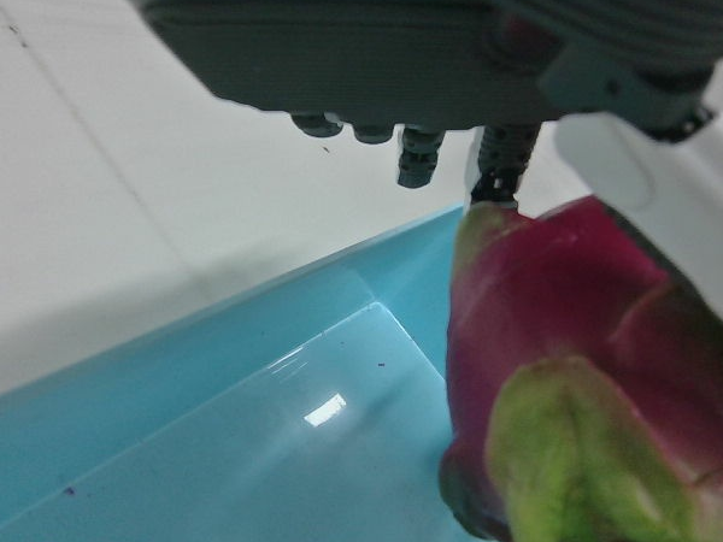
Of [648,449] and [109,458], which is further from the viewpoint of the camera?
[109,458]

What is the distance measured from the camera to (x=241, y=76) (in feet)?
0.302

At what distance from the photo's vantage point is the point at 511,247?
0.424ft

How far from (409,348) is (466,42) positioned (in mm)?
329

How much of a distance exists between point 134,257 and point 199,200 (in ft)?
0.233

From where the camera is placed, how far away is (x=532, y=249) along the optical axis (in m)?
0.123

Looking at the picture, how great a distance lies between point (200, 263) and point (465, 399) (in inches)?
9.27

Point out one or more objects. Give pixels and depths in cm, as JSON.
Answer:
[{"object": "tray floor", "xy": [283, 445], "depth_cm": 29.3}, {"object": "fruit", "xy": [558, 371], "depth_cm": 10.3}]

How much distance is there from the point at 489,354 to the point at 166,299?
224 mm

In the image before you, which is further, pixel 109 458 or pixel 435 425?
pixel 435 425

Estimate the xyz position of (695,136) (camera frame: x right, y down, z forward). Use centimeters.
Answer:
(4.4, -1.8, 7.3)

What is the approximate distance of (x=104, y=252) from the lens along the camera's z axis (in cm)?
30.0

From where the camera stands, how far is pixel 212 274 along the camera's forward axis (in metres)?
0.335

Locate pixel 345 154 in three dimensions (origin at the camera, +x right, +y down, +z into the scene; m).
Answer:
(-0.015, -0.108, 0.517)

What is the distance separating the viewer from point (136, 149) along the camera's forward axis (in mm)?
359

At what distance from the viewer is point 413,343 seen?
0.405m

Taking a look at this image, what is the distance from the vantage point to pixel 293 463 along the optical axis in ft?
0.952

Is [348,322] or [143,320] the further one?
[348,322]
